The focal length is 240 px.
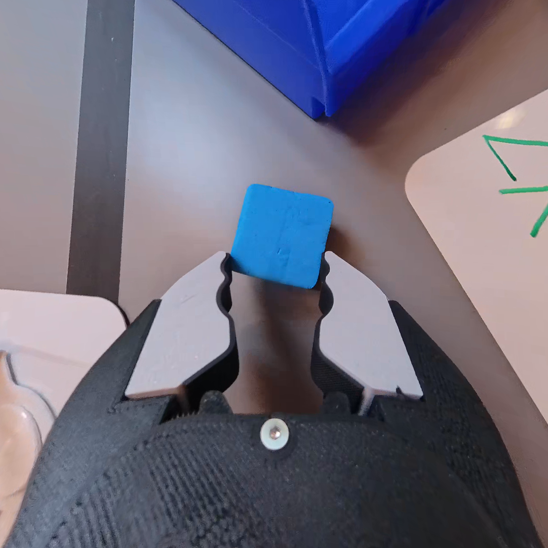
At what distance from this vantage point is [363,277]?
105 millimetres

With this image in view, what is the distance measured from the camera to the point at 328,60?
0.360 feet

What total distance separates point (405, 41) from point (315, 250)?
0.156 meters

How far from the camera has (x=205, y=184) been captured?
0.175m

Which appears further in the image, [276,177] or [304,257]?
[276,177]

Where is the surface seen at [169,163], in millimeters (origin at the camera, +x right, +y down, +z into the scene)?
(-80, -85, 182)

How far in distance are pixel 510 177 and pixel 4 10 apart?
0.450 meters

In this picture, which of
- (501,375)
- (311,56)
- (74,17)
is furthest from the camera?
(74,17)

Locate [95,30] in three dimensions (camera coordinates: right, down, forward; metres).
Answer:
(-0.155, -0.211, 0.205)

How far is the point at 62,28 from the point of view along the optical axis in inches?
8.34

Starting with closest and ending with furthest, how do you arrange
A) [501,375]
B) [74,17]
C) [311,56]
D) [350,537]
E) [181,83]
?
[350,537]
[311,56]
[501,375]
[181,83]
[74,17]

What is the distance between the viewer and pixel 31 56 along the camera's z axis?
0.710ft

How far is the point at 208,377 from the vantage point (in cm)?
6.8

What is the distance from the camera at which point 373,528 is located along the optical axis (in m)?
0.039

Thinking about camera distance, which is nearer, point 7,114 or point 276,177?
point 276,177

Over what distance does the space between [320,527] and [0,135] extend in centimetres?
35.3

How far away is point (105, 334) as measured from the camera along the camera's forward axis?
17.6 cm

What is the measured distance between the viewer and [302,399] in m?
0.150

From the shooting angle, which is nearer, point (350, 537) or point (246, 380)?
point (350, 537)

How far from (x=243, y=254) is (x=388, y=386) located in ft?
0.297

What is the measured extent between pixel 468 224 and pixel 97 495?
18.6 centimetres

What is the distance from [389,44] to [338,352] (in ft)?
0.513

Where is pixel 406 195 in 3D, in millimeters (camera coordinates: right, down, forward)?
(82, -49, 147)
